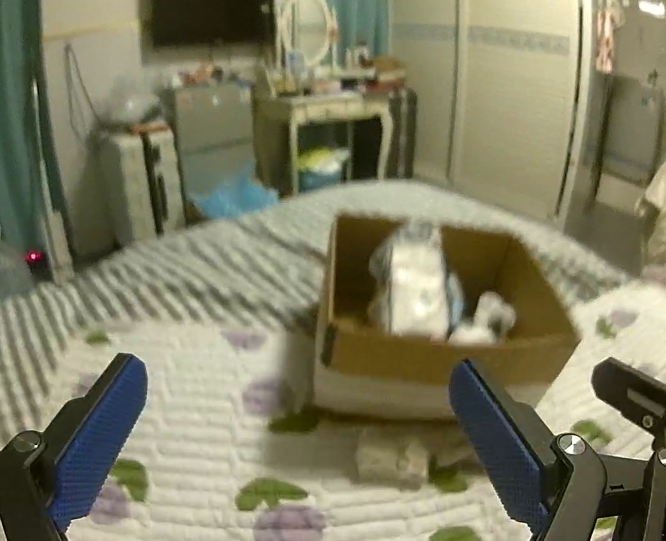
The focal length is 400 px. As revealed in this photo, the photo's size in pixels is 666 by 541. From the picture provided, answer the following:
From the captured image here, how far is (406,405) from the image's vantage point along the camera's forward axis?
30.0cm

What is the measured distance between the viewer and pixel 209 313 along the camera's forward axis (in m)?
0.398

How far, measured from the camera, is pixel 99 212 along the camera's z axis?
177.1cm

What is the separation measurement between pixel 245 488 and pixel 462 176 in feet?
8.412

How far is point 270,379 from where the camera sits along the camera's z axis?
34.4 centimetres

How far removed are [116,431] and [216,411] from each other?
0.236 metres

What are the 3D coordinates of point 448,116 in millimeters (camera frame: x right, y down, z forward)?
(785, -1002, 2424)

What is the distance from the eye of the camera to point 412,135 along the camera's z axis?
249.5 centimetres

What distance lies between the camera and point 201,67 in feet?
5.922

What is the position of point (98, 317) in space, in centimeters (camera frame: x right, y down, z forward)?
(-24.8, 5.4, 36.9)

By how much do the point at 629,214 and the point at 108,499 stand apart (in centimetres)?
350.5

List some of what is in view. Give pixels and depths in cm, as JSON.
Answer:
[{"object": "cardboard box", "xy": [434, 351], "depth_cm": 26.9}, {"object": "grey-and-white striped blanket", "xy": [195, 261], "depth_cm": 47.8}, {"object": "white quilt", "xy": [183, 397], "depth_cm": 31.1}, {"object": "bed", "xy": [195, 461], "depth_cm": 26.7}]

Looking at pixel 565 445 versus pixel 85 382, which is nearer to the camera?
pixel 565 445

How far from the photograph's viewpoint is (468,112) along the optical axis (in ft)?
7.539

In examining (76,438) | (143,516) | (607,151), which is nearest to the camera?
(76,438)

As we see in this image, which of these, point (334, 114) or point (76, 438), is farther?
point (334, 114)

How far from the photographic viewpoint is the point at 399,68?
7.355 ft

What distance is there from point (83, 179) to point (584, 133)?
270.2 cm
